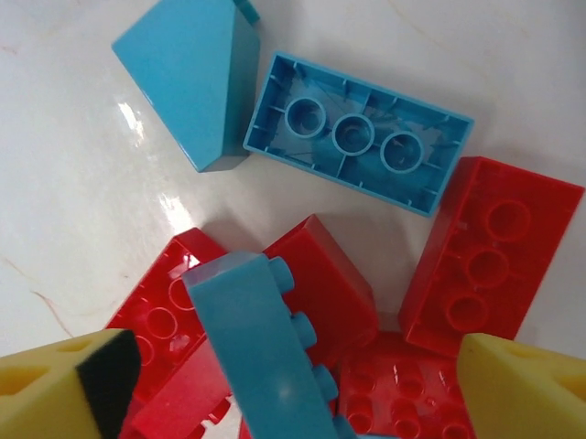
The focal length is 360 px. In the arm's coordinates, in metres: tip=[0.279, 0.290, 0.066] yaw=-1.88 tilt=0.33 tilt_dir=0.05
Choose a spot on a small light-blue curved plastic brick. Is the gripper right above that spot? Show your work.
Small light-blue curved plastic brick: at (189, 54)
Going straight down, the gripper lands at: (296, 348)
Error right in the picture: about -0.035 m
Error up in the picture: about 0.080 m
Picture right, in the arm's axes = (cos(yaw), sin(yaw)) = (cos(-1.88), sin(-1.88)) = (-0.304, -0.953)
Picture up, in the arm's axes = (-sin(yaw), cos(yaw)) = (0.953, -0.304)
Move = error right * picture right + error up * picture up = -0.035 * (-0.304, -0.953) + 0.080 * (0.953, -0.304) = (0.087, 0.009) m
New position = tip + move = (0.279, 0.290) + (0.087, 0.009) = (0.366, 0.299) m
Distance to move = sqrt(0.087^2 + 0.009^2) = 0.087 m
Lined up (within 0.02 m)? 0.087 >= 0.02, so no
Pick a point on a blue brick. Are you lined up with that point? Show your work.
Blue brick: at (354, 133)
Going straight down, the gripper lands at: (296, 348)
Error right in the picture: about 0.015 m
Error up in the picture: about 0.058 m
Picture right, in the arm's axes = (cos(yaw), sin(yaw)) = (cos(-1.88), sin(-1.88)) = (-0.304, -0.953)
Picture up, in the arm's axes = (-sin(yaw), cos(yaw)) = (0.953, -0.304)
Move = error right * picture right + error up * picture up = 0.015 * (-0.304, -0.953) + 0.058 * (0.953, -0.304) = (0.051, -0.032) m
New position = tip + move = (0.279, 0.290) + (0.051, -0.032) = (0.330, 0.258) m
Distance to move = sqrt(0.051^2 + (-0.032)^2) = 0.060 m
Lined up (within 0.02 m)? 0.060 >= 0.02, so no
